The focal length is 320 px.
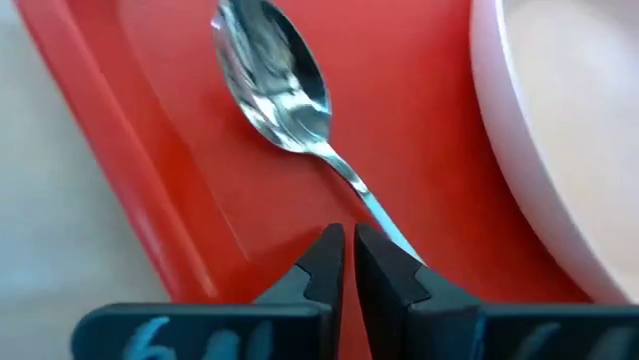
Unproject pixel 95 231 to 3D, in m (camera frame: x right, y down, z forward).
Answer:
(-0.058, 0.012, 0.082)

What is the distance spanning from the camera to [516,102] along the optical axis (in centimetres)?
10.8

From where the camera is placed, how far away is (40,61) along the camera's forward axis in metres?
0.084

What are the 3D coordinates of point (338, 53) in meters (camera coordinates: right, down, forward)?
(0.007, -0.049, 0.122)

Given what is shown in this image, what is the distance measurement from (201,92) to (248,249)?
0.164 feet

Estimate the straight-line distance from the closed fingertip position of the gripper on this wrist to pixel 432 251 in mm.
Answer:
33

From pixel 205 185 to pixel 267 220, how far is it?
0.021 meters

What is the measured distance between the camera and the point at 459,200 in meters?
0.129

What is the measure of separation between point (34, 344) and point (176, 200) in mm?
44

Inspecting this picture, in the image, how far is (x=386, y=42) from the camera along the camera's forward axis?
5.21 inches

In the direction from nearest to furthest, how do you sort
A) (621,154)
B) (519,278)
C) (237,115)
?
1. (237,115)
2. (519,278)
3. (621,154)

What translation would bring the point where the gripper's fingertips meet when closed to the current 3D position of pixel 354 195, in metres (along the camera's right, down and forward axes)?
(0.001, -0.015, 0.002)

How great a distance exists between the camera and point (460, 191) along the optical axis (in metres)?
0.130

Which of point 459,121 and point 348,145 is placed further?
point 459,121

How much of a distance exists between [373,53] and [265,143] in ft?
0.199

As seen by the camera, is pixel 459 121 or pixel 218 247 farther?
pixel 459 121

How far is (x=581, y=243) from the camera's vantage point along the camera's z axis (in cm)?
10.4

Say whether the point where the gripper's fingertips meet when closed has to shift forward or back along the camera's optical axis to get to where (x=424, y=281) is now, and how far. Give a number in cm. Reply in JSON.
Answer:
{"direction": "back", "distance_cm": 4.3}

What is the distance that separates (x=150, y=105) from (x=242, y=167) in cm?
3.1

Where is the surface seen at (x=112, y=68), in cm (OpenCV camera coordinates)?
(-5.7, -3.1, 8.6)

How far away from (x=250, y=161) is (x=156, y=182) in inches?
1.10

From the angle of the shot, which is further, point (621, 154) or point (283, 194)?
point (621, 154)

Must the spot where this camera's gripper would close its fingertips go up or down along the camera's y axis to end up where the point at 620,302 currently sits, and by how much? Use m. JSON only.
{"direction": "down", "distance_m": 0.021}

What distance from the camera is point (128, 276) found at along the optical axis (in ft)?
0.270

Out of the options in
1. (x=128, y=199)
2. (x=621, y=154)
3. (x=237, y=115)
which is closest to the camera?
(x=128, y=199)

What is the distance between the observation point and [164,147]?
88mm

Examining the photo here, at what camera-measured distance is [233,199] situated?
96mm
